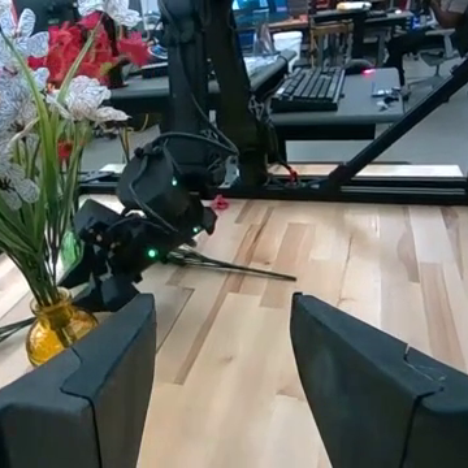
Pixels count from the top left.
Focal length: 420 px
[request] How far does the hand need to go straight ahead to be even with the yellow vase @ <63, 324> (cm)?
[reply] approximately 19.8 cm
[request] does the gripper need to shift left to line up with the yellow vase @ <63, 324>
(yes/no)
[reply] yes
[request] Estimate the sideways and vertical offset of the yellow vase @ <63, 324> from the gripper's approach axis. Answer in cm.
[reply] left: 11.1 cm, then down: 12.5 cm
